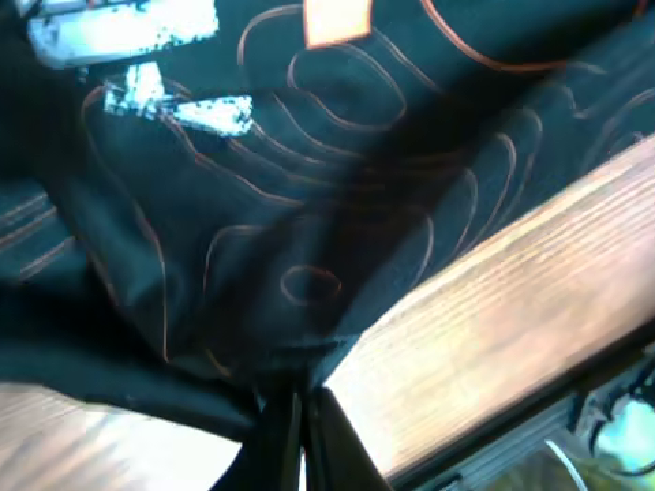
How far back from the lens is point (21, 292)?
15.9 centimetres

How far is it from point (577, 113) over to point (21, 292)?
27.4 centimetres

Report the depth value at point (577, 113).
24.0 centimetres

Taking 41 centimetres as the threshold, is point (44, 394) beyond it from the camera? Yes or no?
no

What's the z-distance of point (158, 113) from the camera?
15.8 centimetres

Range to point (347, 398)?
27.8 centimetres

